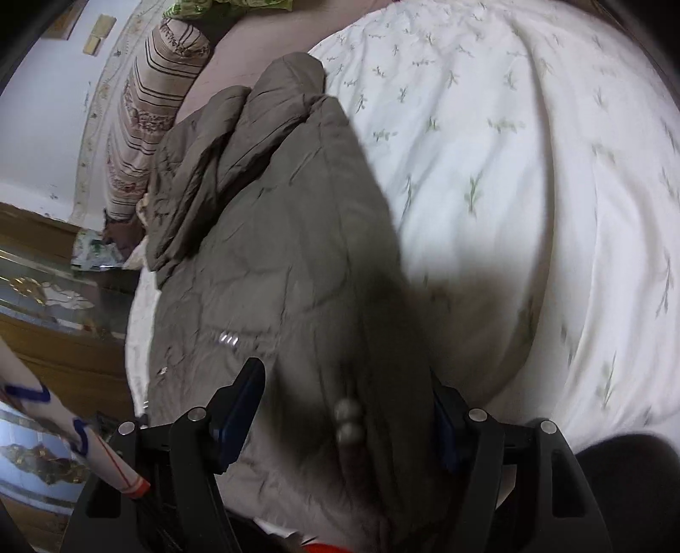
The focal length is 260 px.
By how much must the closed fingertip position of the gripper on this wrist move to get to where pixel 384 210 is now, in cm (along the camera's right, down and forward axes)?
(2.5, -8.2, 0.7)

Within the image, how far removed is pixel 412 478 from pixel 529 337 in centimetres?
7.0

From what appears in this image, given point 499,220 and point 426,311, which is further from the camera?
point 426,311

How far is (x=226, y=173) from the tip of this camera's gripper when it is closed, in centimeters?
26.8

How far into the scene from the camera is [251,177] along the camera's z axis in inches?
10.83

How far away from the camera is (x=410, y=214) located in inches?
5.09

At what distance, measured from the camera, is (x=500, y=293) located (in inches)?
3.60

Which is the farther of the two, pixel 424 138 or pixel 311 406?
pixel 424 138

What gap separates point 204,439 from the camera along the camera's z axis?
0.065 m

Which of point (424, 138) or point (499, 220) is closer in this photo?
point (499, 220)

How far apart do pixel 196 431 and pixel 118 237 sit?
1.159m

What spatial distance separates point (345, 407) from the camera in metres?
0.097

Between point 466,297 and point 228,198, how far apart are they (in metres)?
0.295

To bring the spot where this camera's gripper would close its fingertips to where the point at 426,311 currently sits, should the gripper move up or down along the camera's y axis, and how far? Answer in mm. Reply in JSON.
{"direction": "up", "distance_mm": 28}

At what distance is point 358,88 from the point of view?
0.210m

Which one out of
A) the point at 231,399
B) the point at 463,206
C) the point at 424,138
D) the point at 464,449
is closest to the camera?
the point at 464,449

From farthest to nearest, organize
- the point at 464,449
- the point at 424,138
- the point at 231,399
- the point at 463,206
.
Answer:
the point at 424,138 → the point at 463,206 → the point at 231,399 → the point at 464,449

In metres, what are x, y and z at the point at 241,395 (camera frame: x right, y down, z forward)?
(-0.035, 0.037, 0.087)

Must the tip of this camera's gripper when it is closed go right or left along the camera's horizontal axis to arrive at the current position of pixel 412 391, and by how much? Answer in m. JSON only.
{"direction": "right", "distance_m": 0.027}

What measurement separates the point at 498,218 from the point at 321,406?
11.3 centimetres

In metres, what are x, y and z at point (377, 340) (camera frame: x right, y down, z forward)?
(0.016, 0.018, 0.100)

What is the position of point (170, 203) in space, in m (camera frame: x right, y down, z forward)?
(-0.241, -0.131, 0.307)

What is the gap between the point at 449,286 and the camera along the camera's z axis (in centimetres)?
10.9

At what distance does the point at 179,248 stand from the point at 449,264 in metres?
0.357

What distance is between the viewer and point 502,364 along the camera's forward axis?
0.087m

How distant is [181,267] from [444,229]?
388mm

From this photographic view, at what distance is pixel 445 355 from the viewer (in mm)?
105
